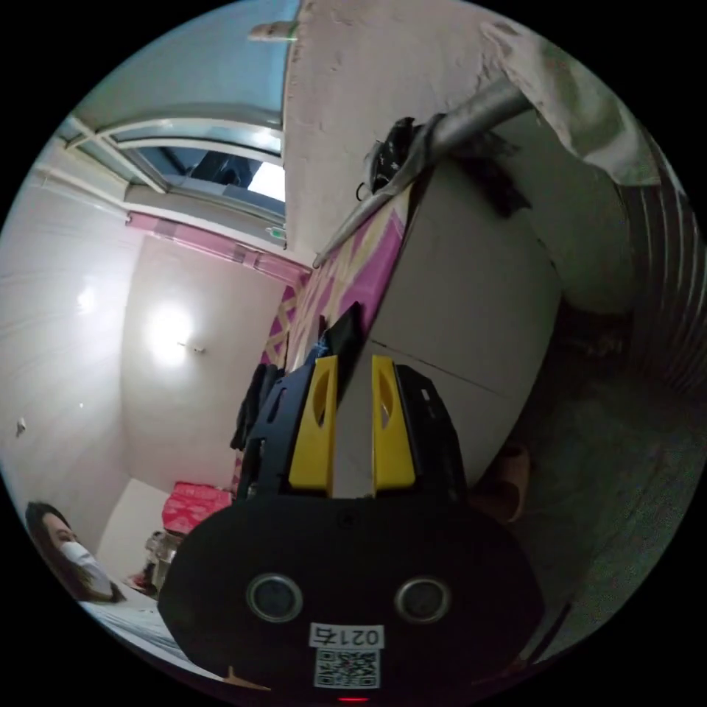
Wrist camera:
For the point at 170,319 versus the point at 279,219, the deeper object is the point at 170,319.
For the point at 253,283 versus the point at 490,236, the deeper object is the point at 253,283.
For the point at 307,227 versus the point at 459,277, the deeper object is the point at 307,227.
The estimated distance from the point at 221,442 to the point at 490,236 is 316 centimetres.
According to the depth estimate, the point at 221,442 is 232 centimetres from the camera.
